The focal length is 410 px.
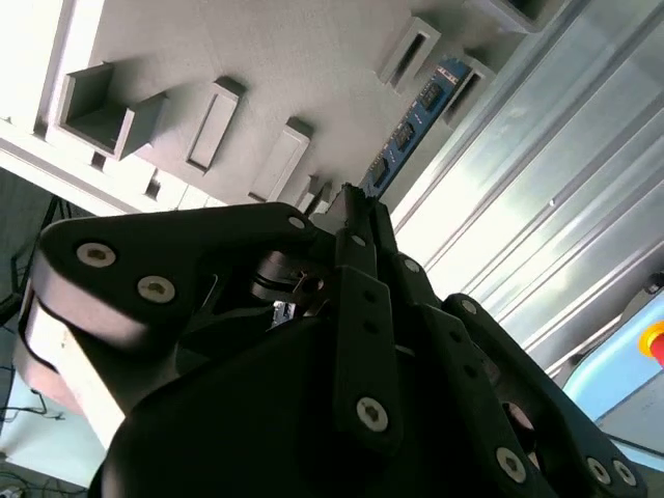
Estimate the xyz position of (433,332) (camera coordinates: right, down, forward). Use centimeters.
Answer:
(2.4, 2.0, 9.5)

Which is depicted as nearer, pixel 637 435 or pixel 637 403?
pixel 637 403

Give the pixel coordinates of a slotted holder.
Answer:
(466, 78)

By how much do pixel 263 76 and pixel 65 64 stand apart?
12.4 centimetres

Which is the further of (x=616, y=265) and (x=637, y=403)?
(x=637, y=403)

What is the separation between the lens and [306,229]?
0.12 meters

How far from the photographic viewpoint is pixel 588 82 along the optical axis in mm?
236

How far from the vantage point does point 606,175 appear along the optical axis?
0.27m

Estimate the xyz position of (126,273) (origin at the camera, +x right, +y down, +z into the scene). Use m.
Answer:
(-0.037, 0.005, 0.075)

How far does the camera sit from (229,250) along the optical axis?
9.7 cm

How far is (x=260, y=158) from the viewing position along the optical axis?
10.42 inches

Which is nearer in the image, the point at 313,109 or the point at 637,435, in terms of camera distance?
the point at 313,109

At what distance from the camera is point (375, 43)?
227mm

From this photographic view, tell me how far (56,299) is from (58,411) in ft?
6.24

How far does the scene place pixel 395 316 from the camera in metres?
0.11

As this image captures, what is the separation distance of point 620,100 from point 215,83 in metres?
0.24

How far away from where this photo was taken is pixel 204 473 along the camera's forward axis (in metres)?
0.05

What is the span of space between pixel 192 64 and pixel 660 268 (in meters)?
0.35

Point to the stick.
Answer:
(410, 125)
